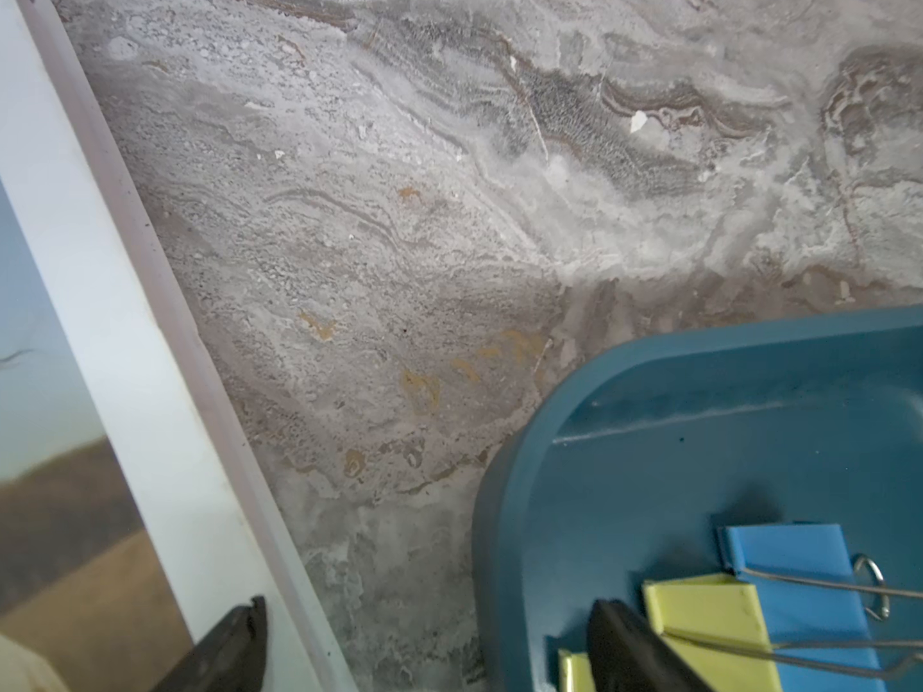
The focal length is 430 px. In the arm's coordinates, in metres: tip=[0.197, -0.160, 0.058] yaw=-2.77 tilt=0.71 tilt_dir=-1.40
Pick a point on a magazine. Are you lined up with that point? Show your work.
Magazine: pixel (23, 379)
Where the gripper would land if lowered vertically: (407, 561)
Gap right in the image ≈ -0.091 m
Gap up in the image ≈ 0.047 m
Image right, in the arm's axes = (cos(yaw), sin(yaw)) = (cos(-2.77), sin(-2.77)) = (-0.932, -0.363)
Image up, in the arm's axes = (-sin(yaw), cos(yaw)) = (0.363, -0.932)
Move = gap right × image right + gap up × image up = -0.091 × (-0.932, -0.363) + 0.047 × (0.363, -0.932) = (0.102, -0.011) m
Goal = tip + move = (0.197, -0.160) + (0.102, -0.011) = (0.299, -0.171) m
Distance to move = √(0.102² + (-0.011)²) = 0.103 m
Lined up (within 0.02 m)? 0.103 ≥ 0.02, so no
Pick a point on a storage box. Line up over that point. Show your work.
Storage box: pixel (656, 406)
Where the gripper would land if lowered vertically: (407, 561)
Gap right in the image ≈ 0.092 m
Gap up in the image ≈ 0.048 m
Image right, in the arm's axes = (cos(yaw), sin(yaw)) = (cos(-2.77), sin(-2.77)) = (-0.932, -0.363)
Image up, in the arm's axes = (-sin(yaw), cos(yaw)) = (0.363, -0.932)
Move = gap right × image right + gap up × image up = 0.092 × (-0.932, -0.363) + 0.048 × (0.363, -0.932) = (-0.068, -0.078) m
Goal = tip + move = (0.197, -0.160) + (-0.068, -0.078) = (0.129, -0.238) m
Distance to move = √((-0.068)² + (-0.078)²) = 0.103 m
Lined up before moving (within 0.02 m)? 0.103 ≥ 0.02, so no
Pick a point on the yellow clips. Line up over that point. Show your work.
Yellow clips: pixel (709, 619)
Where the gripper would land if lowered vertically: (407, 561)
Gap right in the image ≈ 0.093 m
Gap up in the image ≈ -0.016 m
Image right, in the arm's axes = (cos(yaw), sin(yaw)) = (cos(-2.77), sin(-2.77)) = (-0.932, -0.363)
Image up, in the arm's axes = (-sin(yaw), cos(yaw)) = (0.363, -0.932)
Move = gap right × image right + gap up × image up = 0.093 × (-0.932, -0.363) + (-0.016) × (0.363, -0.932) = (-0.092, -0.019) m
Goal = tip + move = (0.197, -0.160) + (-0.092, -0.019) = (0.105, -0.179) m
Distance to move = √((-0.092)² + (-0.019)²) = 0.094 m
Lined up before moving (within 0.02 m)? 0.094 ≥ 0.02, so no
